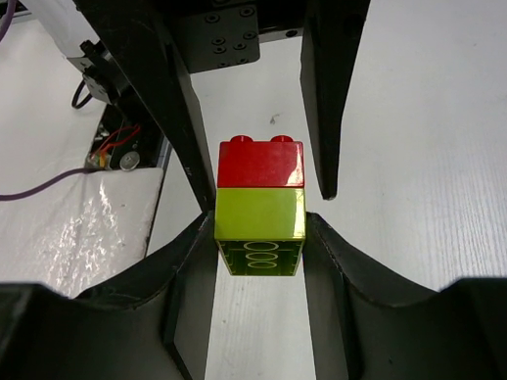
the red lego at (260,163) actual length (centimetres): 3
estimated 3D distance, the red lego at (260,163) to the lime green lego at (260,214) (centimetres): 2
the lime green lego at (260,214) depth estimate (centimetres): 13
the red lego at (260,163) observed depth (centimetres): 14
